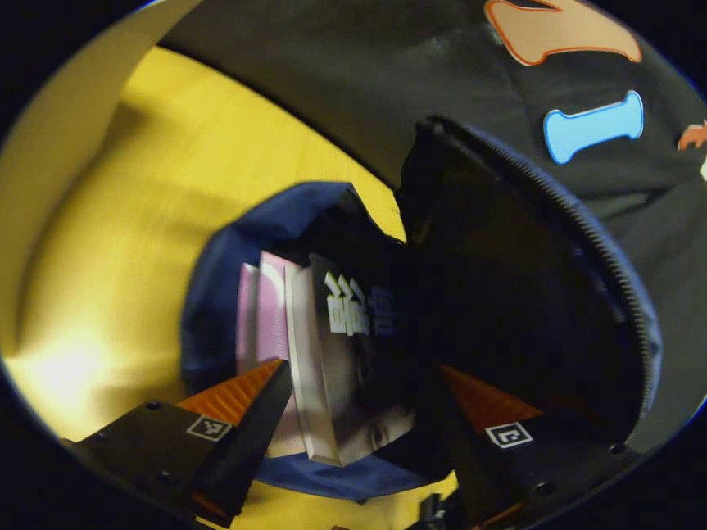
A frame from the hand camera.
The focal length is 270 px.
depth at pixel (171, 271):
15.6 cm.
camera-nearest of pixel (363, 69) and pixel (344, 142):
Pixel (363, 69).
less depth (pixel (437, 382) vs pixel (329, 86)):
Pixel (437, 382).
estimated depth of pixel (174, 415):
6.4 cm.
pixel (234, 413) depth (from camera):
8.2 cm.
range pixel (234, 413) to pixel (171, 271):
12.7 cm.
